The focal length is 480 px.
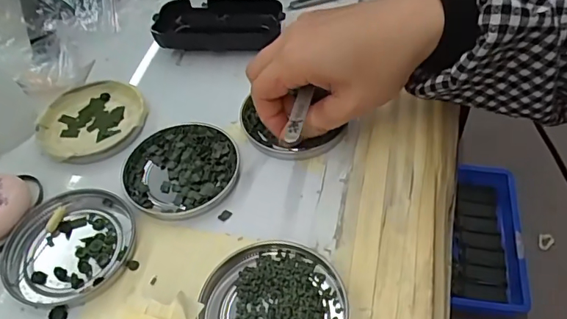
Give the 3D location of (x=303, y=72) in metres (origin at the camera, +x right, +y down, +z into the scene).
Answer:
(0.012, -0.054, 0.297)

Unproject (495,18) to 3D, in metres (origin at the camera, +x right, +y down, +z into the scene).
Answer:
(0.113, -0.075, 0.256)

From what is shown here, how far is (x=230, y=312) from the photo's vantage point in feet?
0.874

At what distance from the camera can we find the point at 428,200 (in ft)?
0.999

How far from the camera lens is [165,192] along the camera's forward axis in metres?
0.325

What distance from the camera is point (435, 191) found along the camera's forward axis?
0.311m

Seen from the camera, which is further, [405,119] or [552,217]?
[552,217]

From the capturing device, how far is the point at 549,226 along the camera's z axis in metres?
1.126

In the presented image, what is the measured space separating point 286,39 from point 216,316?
0.169 metres

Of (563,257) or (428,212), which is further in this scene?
(563,257)

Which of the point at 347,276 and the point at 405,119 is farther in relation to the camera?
the point at 405,119

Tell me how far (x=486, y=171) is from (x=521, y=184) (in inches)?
3.38

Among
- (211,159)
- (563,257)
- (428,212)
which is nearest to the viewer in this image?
(428,212)

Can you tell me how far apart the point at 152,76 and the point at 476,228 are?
963 millimetres

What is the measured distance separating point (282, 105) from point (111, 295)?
0.538ft

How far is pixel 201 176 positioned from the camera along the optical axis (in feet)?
1.073

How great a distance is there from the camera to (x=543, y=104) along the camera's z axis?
1.047 feet

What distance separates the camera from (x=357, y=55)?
0.947 feet

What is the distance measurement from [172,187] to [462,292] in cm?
88.9

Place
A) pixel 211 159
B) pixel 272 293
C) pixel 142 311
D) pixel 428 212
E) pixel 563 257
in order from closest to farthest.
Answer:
1. pixel 142 311
2. pixel 272 293
3. pixel 428 212
4. pixel 211 159
5. pixel 563 257

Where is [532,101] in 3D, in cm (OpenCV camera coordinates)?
(16.5, -3.9, 31.8)

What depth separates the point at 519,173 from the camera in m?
1.185

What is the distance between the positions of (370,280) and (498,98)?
0.518 ft
